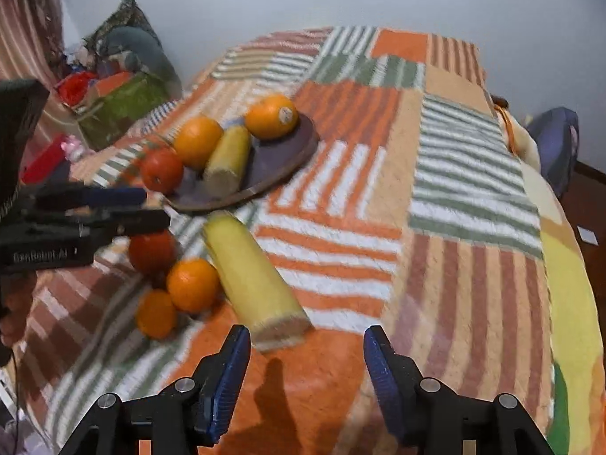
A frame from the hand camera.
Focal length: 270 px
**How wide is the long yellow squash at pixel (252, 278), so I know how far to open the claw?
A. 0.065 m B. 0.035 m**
B

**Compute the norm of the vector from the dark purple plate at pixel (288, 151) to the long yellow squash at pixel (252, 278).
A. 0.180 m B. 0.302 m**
A

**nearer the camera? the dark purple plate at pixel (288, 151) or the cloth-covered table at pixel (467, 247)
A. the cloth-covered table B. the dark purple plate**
A

